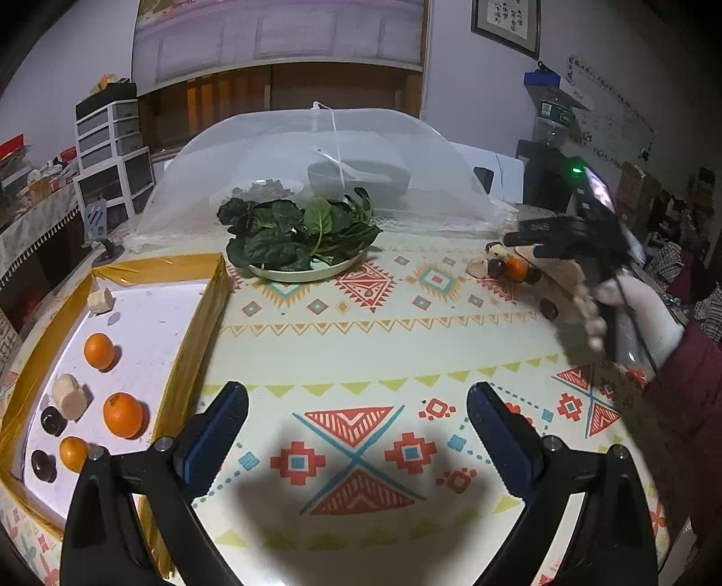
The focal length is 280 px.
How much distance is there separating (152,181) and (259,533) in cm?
166.9

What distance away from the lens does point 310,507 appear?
0.457 feet

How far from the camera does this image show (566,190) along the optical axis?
1.212 meters

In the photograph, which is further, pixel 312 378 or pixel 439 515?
pixel 312 378

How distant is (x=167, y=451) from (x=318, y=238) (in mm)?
284

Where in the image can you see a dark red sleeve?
(691,388)

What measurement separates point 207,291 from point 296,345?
0.322ft

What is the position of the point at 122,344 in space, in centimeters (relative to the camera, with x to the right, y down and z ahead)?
(-25.3, 4.1, 21.6)

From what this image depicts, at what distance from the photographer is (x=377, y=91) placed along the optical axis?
1145 millimetres

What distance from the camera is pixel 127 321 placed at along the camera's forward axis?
9.49 inches

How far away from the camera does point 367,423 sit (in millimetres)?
191

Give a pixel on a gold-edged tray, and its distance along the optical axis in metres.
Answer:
(199, 343), 0.206 metres

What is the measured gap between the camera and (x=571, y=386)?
0.213m

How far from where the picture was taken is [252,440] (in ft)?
0.563

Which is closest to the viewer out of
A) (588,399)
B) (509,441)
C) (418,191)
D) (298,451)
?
(509,441)

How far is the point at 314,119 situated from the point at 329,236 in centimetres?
28.8

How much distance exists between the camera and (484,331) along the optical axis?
27.2 centimetres

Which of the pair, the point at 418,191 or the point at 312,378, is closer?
the point at 312,378

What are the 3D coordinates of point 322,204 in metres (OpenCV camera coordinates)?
(-0.043, -0.123, 0.319)
